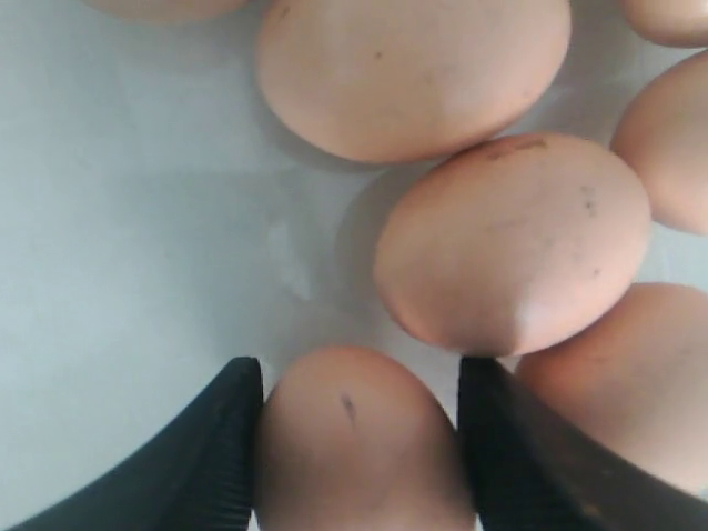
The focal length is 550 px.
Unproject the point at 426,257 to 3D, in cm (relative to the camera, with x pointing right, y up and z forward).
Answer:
(1.2, 0.1, 9.1)

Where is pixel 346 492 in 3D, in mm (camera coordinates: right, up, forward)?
(-1, -36, 88)

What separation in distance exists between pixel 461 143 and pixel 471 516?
64 millimetres

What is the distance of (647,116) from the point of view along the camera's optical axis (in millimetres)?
114

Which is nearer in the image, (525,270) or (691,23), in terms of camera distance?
(525,270)

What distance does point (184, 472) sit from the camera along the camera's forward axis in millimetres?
76

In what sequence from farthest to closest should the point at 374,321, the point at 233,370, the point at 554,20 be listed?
the point at 374,321 > the point at 233,370 > the point at 554,20

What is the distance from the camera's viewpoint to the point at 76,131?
11.1cm

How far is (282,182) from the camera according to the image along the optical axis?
0.400 ft

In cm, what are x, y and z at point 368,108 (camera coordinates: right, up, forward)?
(0.2, 2.4, 8.4)

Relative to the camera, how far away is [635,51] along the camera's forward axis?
135mm

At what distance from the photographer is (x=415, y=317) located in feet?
0.311

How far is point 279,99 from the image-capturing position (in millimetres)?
92

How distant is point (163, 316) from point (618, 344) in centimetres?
9.1

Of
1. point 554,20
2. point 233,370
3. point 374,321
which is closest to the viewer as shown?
point 554,20

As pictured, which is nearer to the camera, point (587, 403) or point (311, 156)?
point (587, 403)

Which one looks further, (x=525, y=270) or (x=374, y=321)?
(x=374, y=321)

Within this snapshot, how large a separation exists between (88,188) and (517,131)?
0.098 m

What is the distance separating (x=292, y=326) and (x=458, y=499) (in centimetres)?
5.2

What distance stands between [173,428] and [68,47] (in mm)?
78

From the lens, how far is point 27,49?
0.107 metres

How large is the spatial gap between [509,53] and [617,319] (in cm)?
5.5

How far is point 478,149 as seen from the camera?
0.306ft
